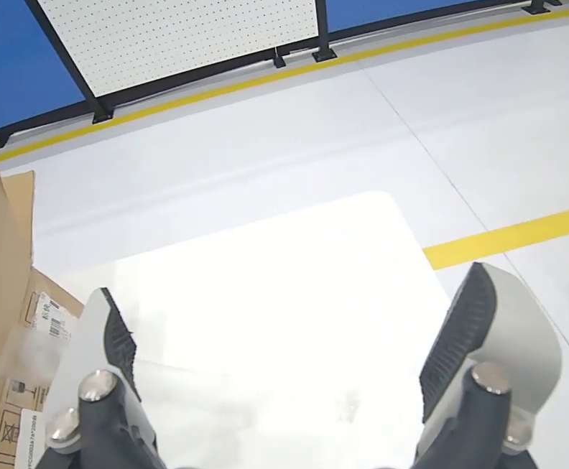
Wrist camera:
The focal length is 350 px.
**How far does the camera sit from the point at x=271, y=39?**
84.1 inches.

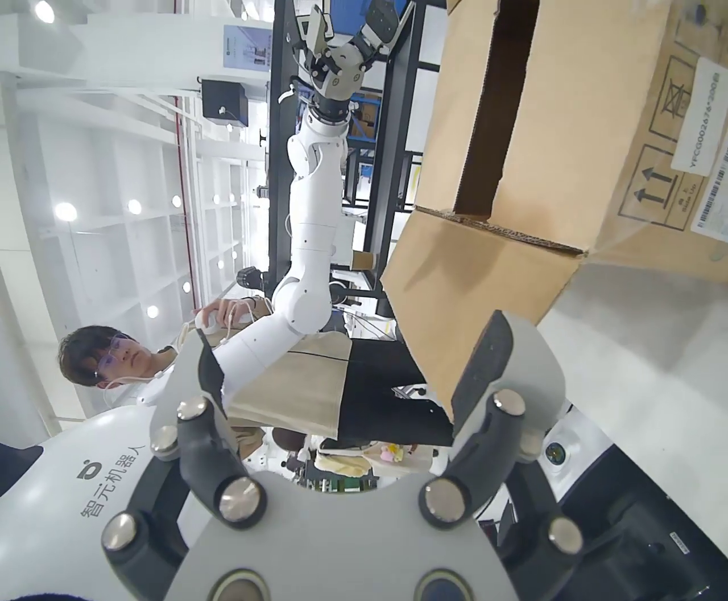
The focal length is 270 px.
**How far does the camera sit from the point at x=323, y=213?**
20.1 inches.

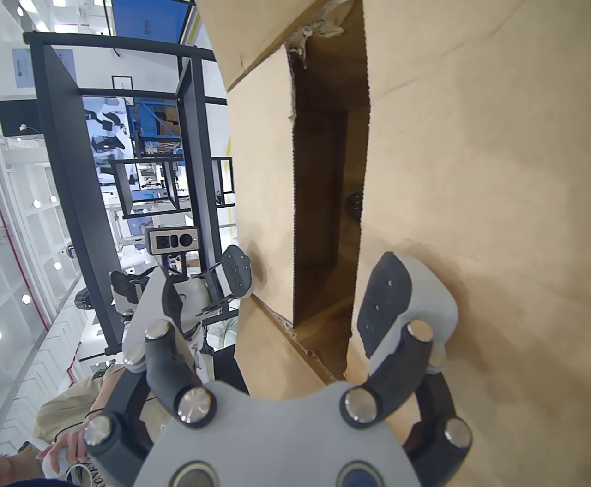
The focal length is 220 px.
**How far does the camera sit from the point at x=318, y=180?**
12.1 inches.

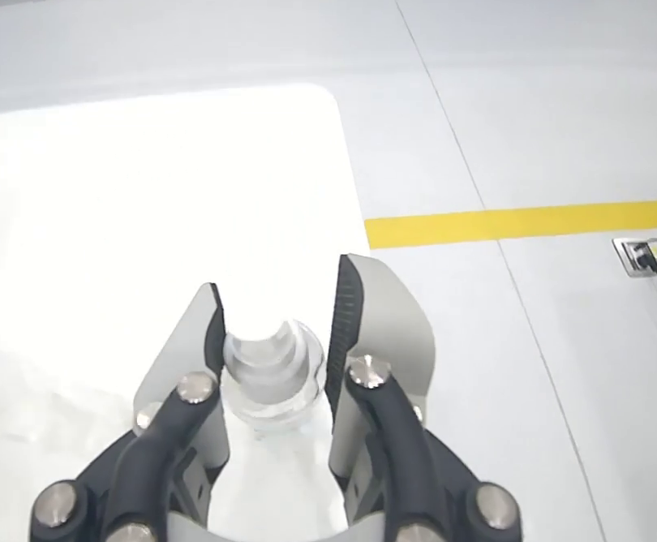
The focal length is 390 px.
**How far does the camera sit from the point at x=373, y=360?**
3.5 inches.

